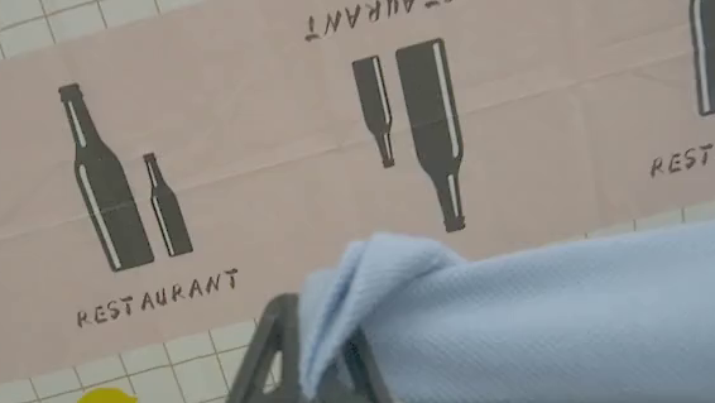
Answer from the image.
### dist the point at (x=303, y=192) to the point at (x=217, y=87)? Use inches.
Roughly 4.9 inches in a straight line.

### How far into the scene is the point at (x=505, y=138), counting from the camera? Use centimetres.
Estimated at 61.5 centimetres.

